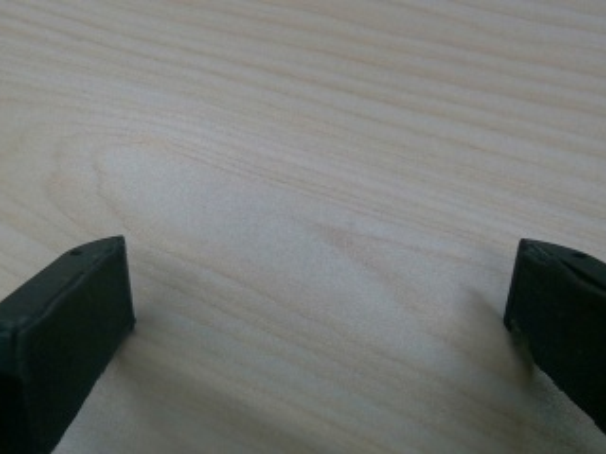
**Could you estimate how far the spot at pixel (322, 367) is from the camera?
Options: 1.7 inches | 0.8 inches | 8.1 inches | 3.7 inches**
3.7 inches

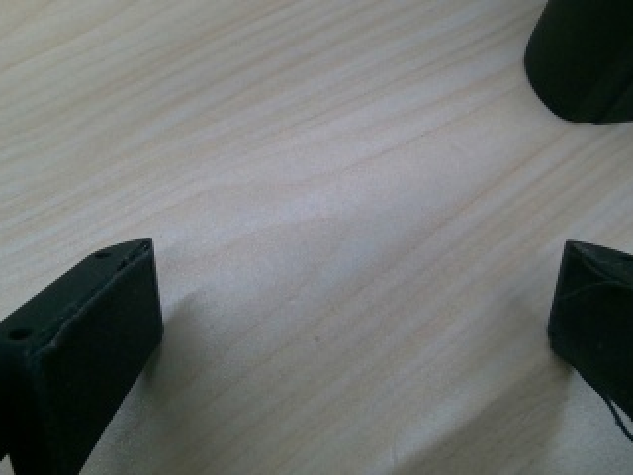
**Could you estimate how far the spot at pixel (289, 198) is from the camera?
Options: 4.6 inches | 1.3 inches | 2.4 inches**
4.6 inches

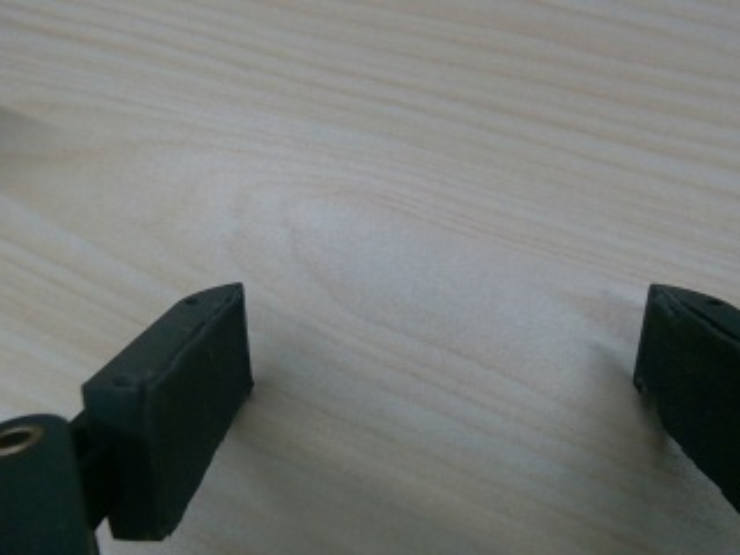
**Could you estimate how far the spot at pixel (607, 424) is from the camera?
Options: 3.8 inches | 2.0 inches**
3.8 inches

